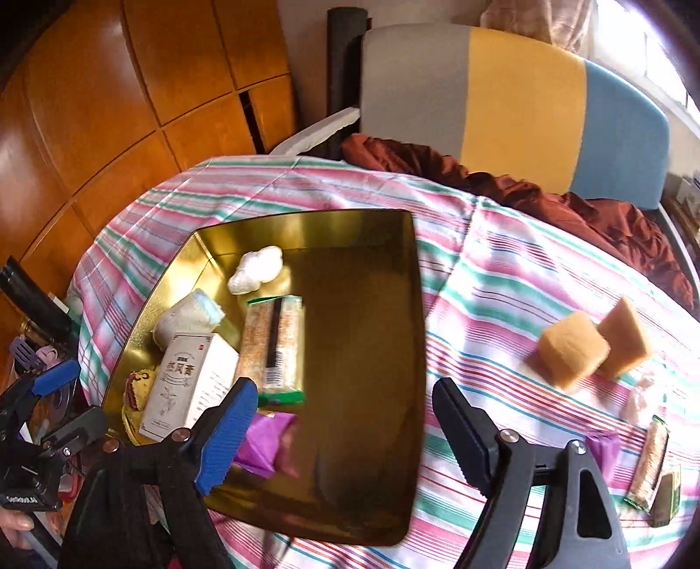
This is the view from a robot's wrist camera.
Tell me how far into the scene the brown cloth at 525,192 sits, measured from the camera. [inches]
Around 12 inches.

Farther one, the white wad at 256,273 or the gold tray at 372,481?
The white wad is the more distant one.

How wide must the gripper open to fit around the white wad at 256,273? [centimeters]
Around 4 centimeters across.

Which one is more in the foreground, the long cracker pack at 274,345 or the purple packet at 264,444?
The purple packet, it seems.

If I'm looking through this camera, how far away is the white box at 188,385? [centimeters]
Somewhere near 17 centimeters.

